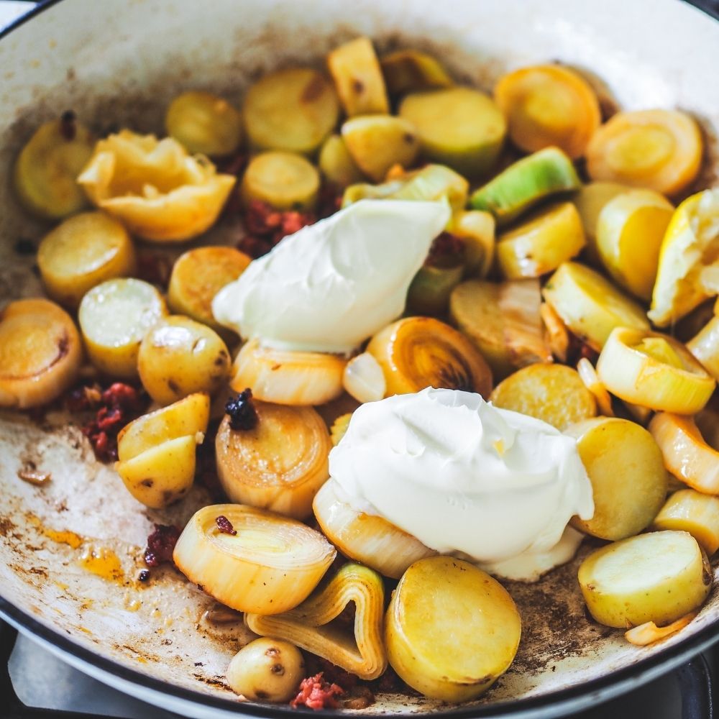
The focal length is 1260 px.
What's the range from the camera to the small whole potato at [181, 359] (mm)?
325 millimetres
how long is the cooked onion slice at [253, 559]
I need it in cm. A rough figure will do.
4 centimetres
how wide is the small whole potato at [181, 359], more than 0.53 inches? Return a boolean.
true
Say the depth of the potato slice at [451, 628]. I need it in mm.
282 millimetres
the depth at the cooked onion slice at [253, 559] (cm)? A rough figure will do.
29 centimetres
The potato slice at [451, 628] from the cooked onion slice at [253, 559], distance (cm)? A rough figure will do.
5 centimetres
